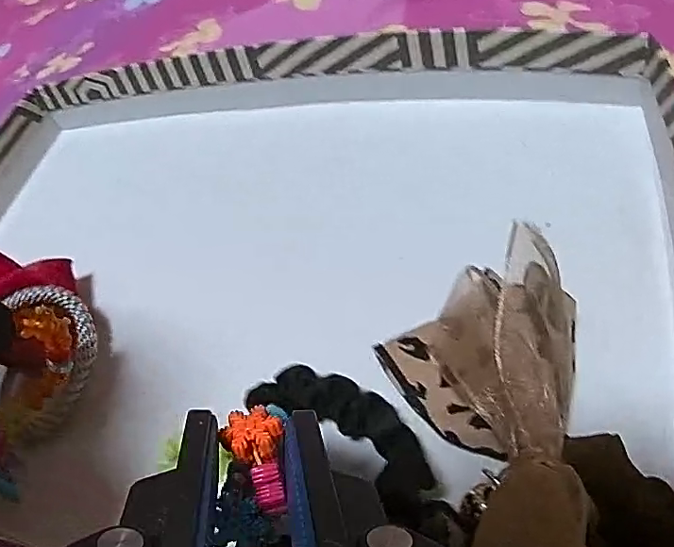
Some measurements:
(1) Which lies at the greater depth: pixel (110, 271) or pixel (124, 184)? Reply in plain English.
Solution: Looks like pixel (124, 184).
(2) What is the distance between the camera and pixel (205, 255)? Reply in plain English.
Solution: Close to 0.226m.
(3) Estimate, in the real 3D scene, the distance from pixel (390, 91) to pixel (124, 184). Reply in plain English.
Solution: Somewhere around 0.135m.
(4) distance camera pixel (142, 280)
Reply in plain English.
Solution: It's about 0.225m away.
